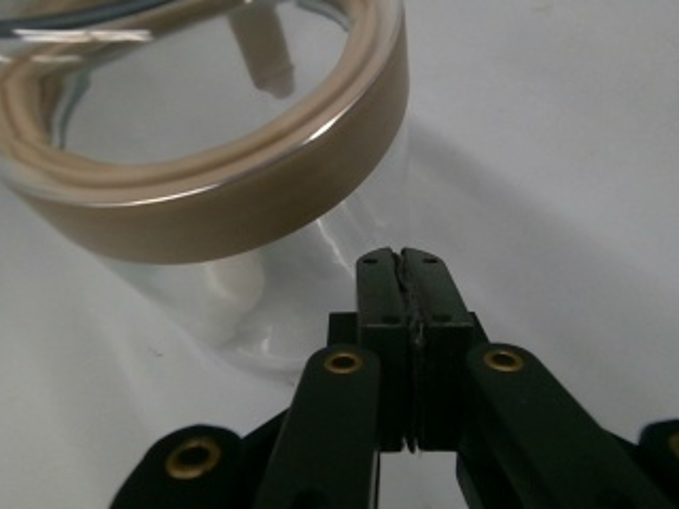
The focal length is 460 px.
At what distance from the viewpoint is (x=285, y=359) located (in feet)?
0.47

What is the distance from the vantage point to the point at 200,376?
5.85 inches

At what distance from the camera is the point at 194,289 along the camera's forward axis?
162 millimetres

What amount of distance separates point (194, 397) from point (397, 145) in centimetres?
11.7

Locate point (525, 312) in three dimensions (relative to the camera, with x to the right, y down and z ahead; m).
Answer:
(0.059, 0.018, 0.143)

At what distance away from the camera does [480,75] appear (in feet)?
0.65

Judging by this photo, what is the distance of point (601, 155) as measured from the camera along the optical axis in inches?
6.63

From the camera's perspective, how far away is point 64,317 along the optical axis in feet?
0.55

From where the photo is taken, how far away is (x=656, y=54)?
0.19 m

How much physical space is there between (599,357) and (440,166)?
0.09m

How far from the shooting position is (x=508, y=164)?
172 mm

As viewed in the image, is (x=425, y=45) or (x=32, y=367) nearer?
(x=32, y=367)

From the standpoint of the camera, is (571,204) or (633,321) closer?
(633,321)

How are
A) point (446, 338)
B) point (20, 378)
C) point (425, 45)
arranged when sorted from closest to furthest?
point (446, 338), point (20, 378), point (425, 45)

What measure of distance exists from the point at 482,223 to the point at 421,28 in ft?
0.38

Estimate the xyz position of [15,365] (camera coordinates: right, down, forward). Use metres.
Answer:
(-0.110, 0.038, 0.160)

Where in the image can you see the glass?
[225, 211]
